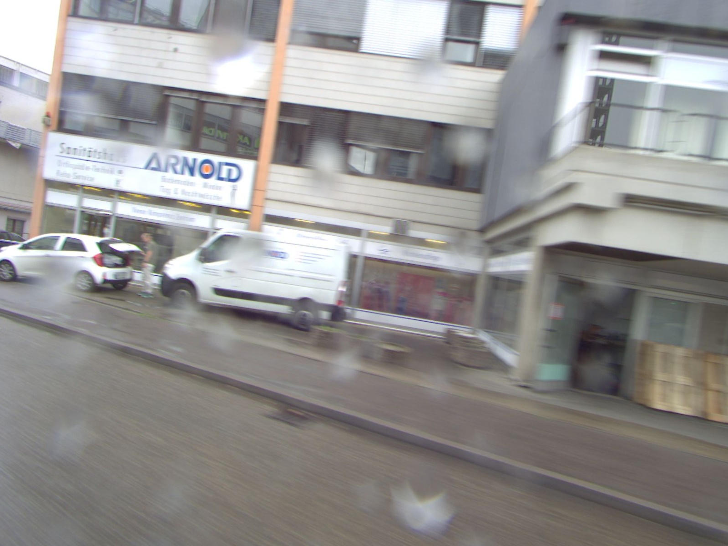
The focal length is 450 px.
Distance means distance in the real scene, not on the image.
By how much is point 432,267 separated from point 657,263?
674 centimetres

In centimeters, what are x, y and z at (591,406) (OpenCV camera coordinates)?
(403, 228, 795)

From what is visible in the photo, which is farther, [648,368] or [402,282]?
[402,282]

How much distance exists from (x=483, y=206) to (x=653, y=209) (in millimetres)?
6755

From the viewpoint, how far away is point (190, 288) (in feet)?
37.5

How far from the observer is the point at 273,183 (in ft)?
47.5

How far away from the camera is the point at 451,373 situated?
875 cm

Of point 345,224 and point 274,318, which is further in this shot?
point 345,224

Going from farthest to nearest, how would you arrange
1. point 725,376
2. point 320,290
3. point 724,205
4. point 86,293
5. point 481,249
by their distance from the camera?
point 481,249, point 86,293, point 320,290, point 725,376, point 724,205

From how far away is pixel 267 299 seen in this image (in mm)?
11349

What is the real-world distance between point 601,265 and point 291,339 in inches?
260

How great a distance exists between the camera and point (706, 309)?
8.87m

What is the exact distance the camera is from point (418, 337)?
13676mm

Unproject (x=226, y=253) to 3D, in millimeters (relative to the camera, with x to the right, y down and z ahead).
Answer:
(-3531, -468, 11486)

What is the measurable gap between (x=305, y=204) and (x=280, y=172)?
1.30 meters

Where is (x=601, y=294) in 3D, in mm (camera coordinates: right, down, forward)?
(7536, 668, 14318)

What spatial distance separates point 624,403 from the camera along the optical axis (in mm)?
8626

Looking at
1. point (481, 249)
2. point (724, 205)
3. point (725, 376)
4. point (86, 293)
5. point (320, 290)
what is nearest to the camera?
point (724, 205)

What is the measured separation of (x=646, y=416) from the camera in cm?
792

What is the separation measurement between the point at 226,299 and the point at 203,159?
213 inches

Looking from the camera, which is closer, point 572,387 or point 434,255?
point 572,387

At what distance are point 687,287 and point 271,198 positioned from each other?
1116cm

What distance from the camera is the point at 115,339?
7.15 metres
